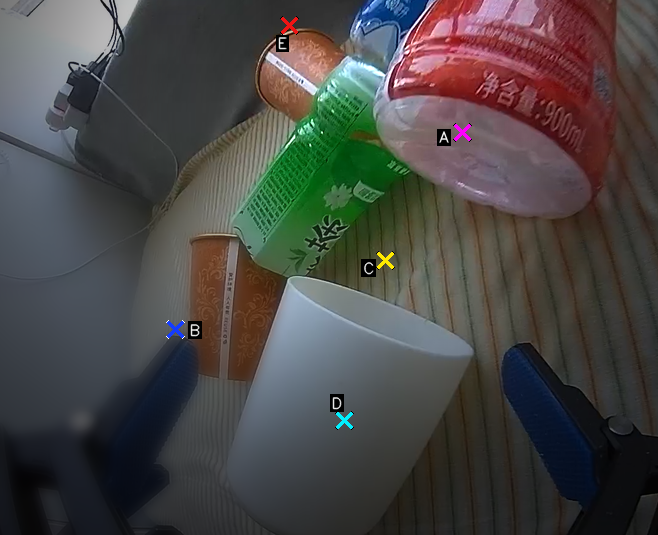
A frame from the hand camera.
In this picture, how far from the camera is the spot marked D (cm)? ~10.9 cm.
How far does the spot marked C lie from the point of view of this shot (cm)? ~19.9 cm.
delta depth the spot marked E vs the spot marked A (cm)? ~24.1 cm.
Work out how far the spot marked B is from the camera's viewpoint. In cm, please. ~41.2 cm.
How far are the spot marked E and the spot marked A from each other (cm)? ~33.5 cm.
